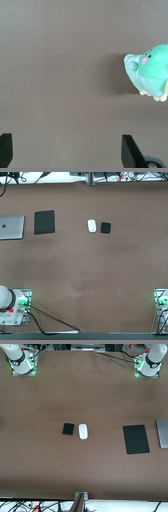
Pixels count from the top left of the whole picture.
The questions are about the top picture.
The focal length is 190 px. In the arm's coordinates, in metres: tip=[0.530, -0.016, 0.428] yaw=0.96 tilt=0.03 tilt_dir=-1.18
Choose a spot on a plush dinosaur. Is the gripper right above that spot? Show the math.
Plush dinosaur: pixel (157, 72)
Spot straight below the gripper: (78, 70)
Offset right in the image ≈ 0.179 m
Offset up in the image ≈ 0.019 m
Image right, in the arm's axes = (cos(yaw), sin(yaw)) = (cos(0.96), sin(0.96)) = (0.574, 0.819)
Image up, in the arm's axes = (-sin(yaw), cos(yaw)) = (-0.819, 0.574)
Move = offset right × image right + offset up × image up = 0.179 × (0.574, 0.819) + 0.019 × (-0.819, 0.574) = (0.087, 0.158) m
New position = tip + move = (0.530, -0.016) + (0.087, 0.158) = (0.617, 0.142) m
Length of the move = √(0.087² + 0.158²) = 0.180 m
Lined up (within 0.02 m)? 0.180 ≥ 0.02, so no
